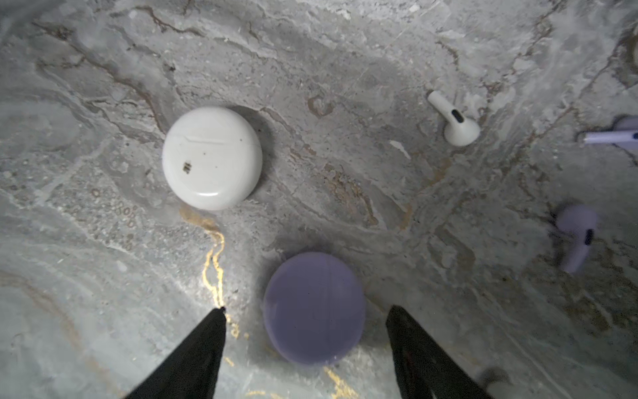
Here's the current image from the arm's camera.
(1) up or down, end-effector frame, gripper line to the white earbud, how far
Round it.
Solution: up 6 centimetres
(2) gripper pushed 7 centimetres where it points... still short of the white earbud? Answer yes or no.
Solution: no
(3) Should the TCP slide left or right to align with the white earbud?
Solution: right
